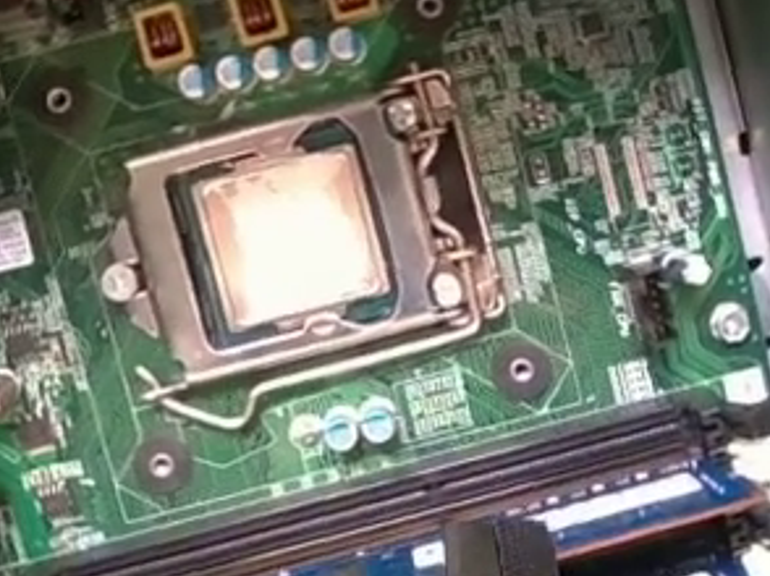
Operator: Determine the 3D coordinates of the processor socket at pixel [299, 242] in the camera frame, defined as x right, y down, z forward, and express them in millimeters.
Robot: -21, 0, 202
